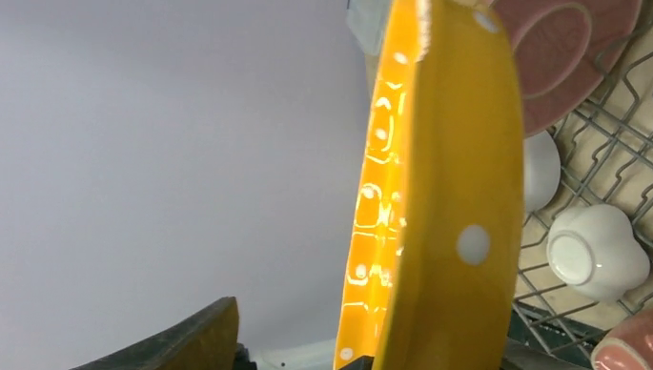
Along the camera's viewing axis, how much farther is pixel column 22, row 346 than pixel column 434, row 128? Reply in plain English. About 63.5 cm further away.
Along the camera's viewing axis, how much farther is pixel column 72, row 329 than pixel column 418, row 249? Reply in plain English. About 66.2 cm further away.
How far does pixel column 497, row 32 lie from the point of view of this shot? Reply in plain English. Roughly 8.4 cm.
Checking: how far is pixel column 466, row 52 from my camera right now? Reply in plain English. 8.0 cm, roughly.
